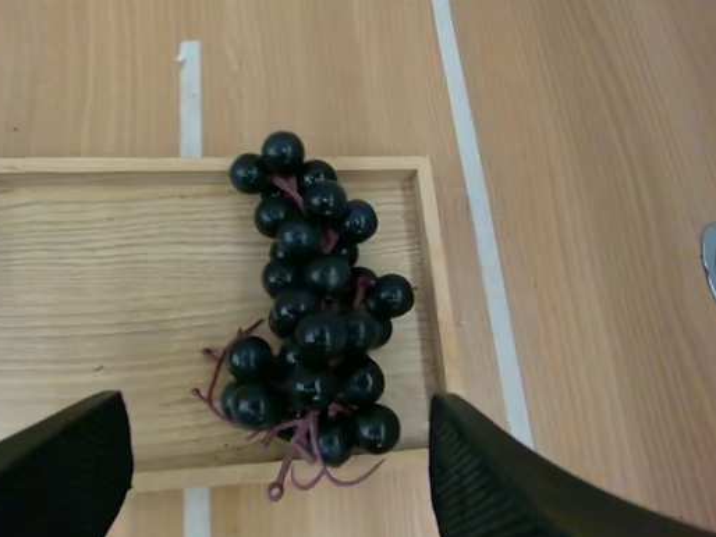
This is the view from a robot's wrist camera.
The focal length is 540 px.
The point at (x=53, y=15) has a depth from the camera of 31 cm.
Relative to the camera, the point at (x=555, y=341) sits at a depth of 30 cm.
Judging by eye, the point at (x=361, y=91) is 33 cm from the camera.
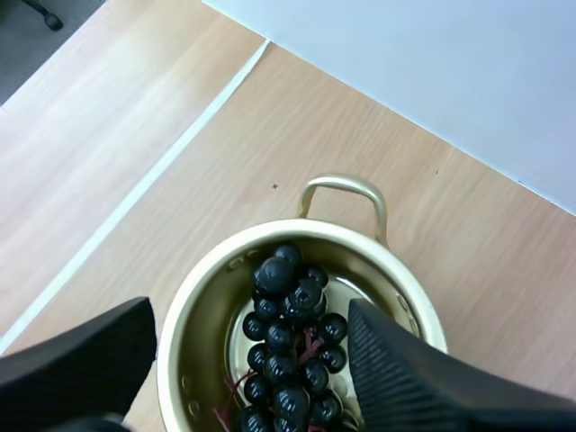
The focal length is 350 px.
The point at (x=396, y=336) has a depth from the camera of 9 cm.
Relative to the camera, the point at (x=42, y=212) sits at a depth of 34 cm.
Judging by eye, the point at (x=195, y=388) is 22 cm from the camera.
